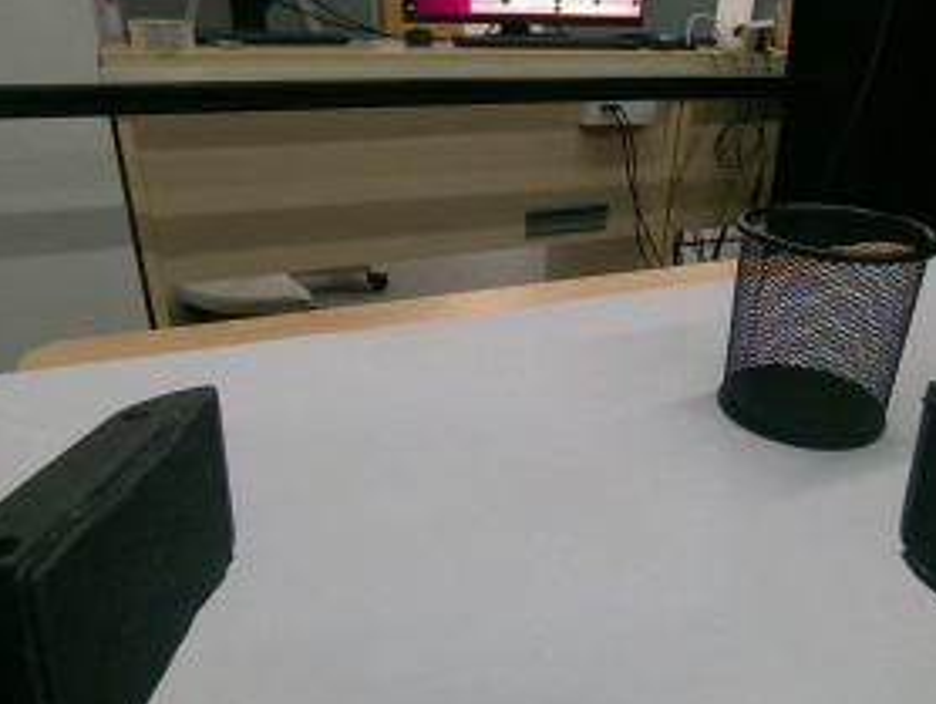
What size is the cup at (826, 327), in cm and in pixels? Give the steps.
Actual size ≈ 12.3 cm
Edge pixels: (813, 444), (841, 207)
Apparent size = √((841 - 813)² + (444 - 207)²) = 239 px
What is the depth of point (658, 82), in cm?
128.3
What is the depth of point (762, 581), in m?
0.265
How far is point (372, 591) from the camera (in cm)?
25.5
